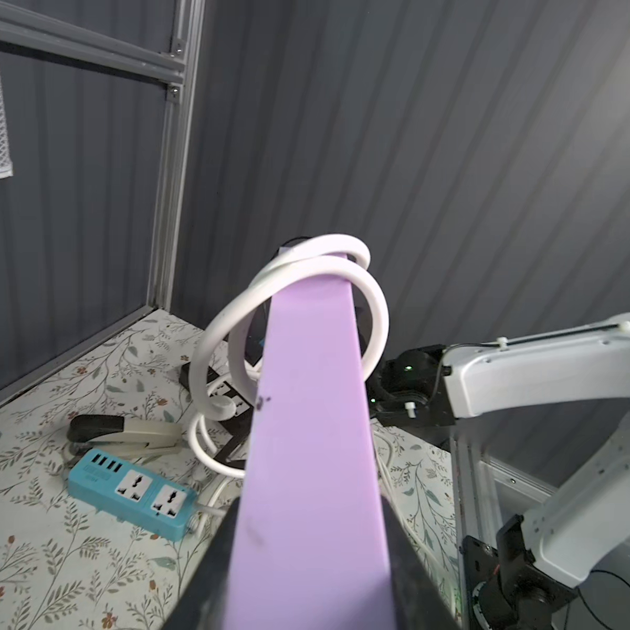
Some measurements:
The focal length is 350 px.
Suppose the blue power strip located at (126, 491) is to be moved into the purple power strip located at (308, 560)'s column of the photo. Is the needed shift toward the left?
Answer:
No.
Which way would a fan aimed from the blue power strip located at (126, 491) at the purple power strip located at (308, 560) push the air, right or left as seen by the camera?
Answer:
Right.
